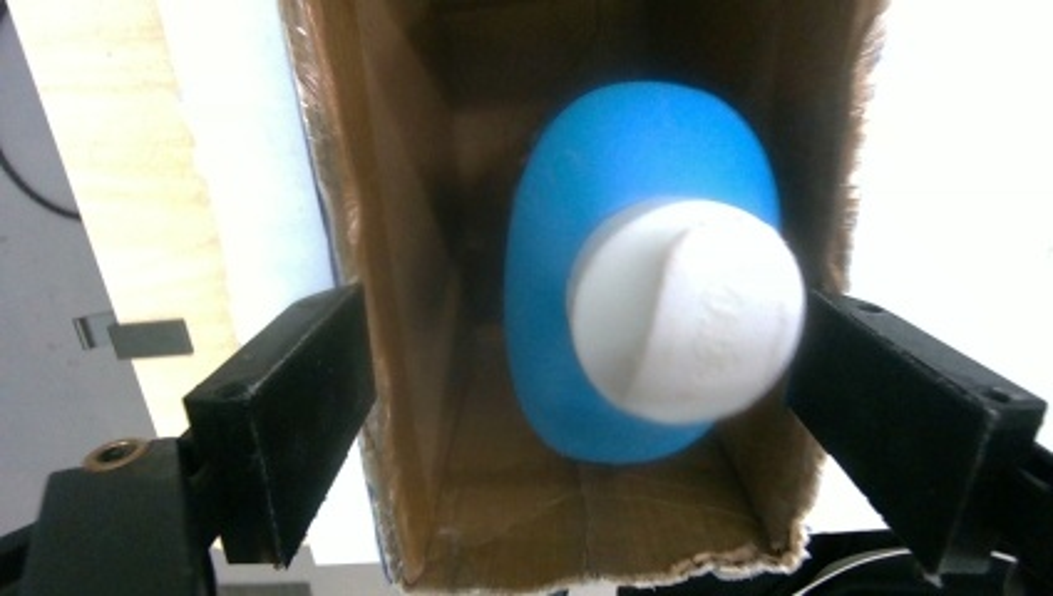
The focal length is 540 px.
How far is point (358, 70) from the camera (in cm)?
11.3
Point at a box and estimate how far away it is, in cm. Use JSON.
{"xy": [641, 530], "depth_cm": 13.7}
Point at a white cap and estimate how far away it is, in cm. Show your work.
Position in the image: (686, 289)
Edges: (569, 311), (803, 311)
Size in the image = 803 - 569 = 234 px
Physical size: about 3.2 cm
Depth = focal length * physical size / size in the image = 540 * 3.2 / 234 = 7.4 cm
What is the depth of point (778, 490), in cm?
12.5
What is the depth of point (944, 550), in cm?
6.8
